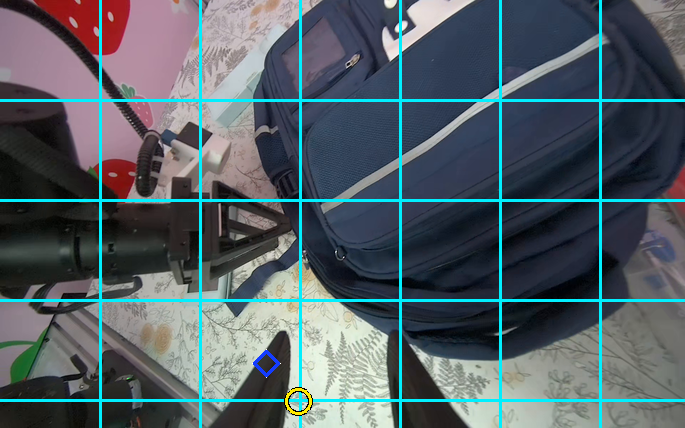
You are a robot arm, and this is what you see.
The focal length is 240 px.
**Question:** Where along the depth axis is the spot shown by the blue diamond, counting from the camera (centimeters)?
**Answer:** 7.5

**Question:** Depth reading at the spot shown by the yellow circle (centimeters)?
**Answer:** 26.5

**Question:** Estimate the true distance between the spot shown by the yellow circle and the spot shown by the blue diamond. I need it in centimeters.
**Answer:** 24.5

